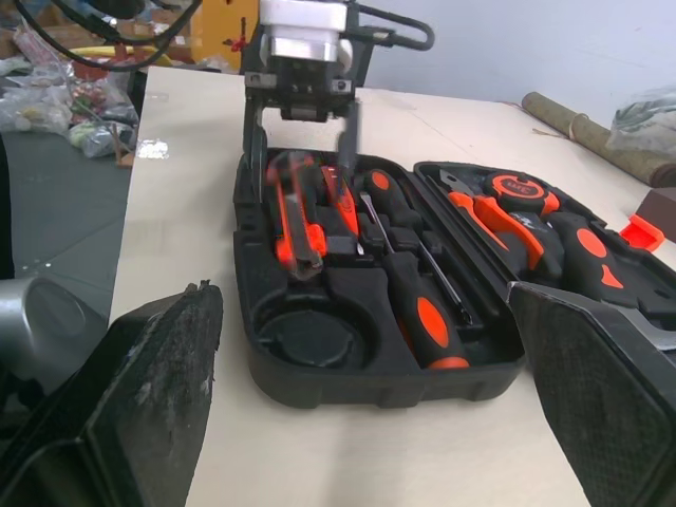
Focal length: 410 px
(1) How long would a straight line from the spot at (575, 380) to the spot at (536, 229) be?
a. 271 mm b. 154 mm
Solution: a. 271 mm
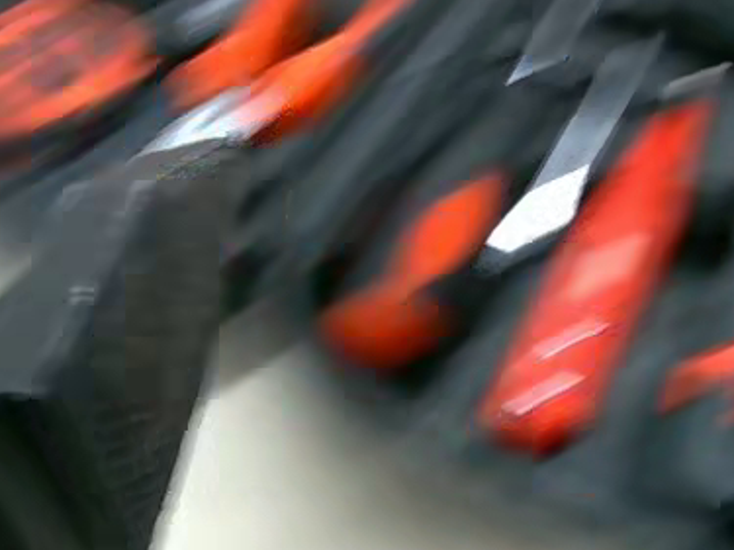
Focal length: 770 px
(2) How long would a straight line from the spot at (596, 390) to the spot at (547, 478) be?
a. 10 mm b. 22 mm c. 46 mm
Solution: b. 22 mm
